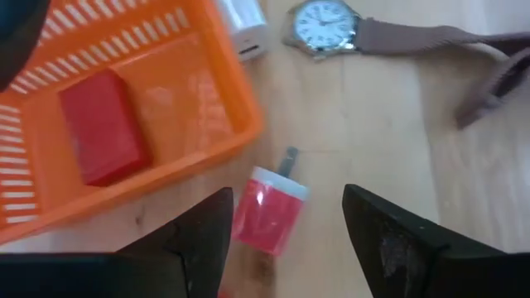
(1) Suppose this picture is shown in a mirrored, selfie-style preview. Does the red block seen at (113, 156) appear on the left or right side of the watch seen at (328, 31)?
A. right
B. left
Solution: A.
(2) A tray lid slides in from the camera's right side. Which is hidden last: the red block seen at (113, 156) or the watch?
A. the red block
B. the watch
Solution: A.
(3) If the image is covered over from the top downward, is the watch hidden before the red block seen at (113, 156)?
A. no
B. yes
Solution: B.
